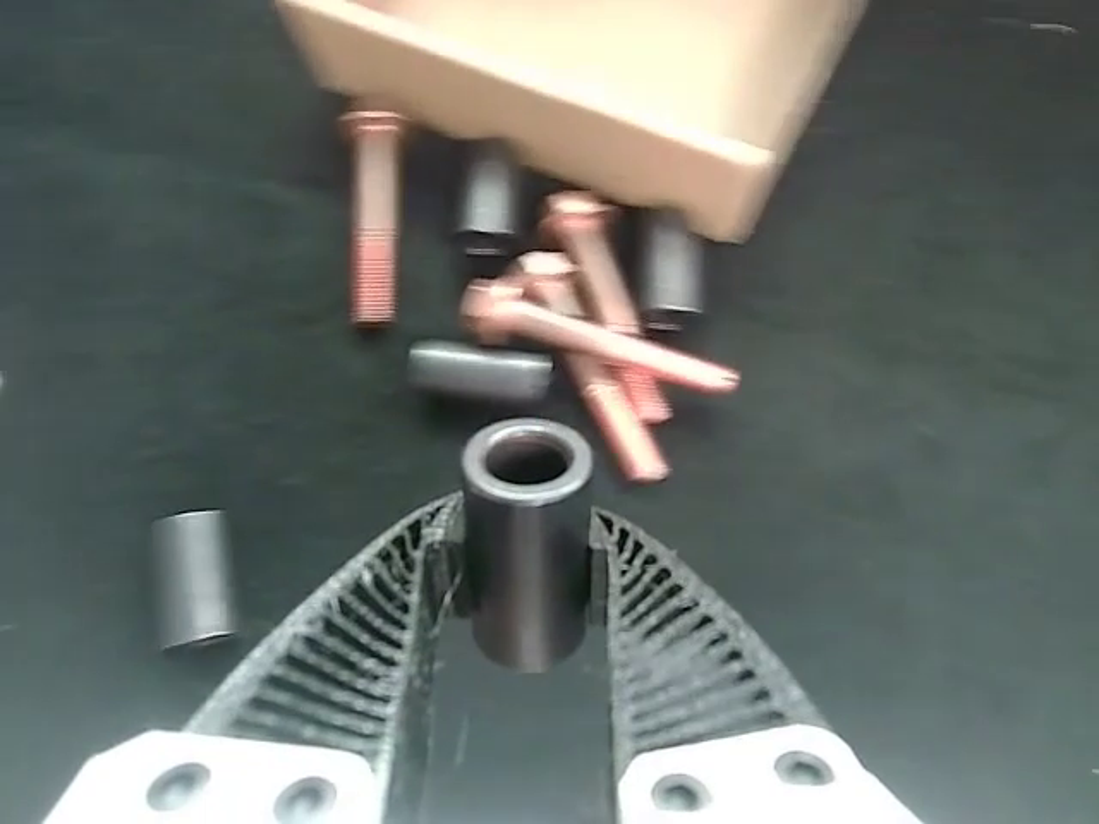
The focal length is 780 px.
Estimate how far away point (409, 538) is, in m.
0.120
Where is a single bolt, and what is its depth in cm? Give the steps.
Location: (368, 213)
Opposite edges: (374, 110), (374, 328)
Size in pixels = 328 - 110 = 218 px
Physical size ~ 7.3 cm
Distance from the camera = focal length * physical size / size in pixels = 780 * 7.3 / 218 = 26.1 cm
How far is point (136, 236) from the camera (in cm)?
26.1
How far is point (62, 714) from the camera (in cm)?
21.5
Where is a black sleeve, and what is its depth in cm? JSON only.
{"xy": [526, 546], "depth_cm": 11.5}
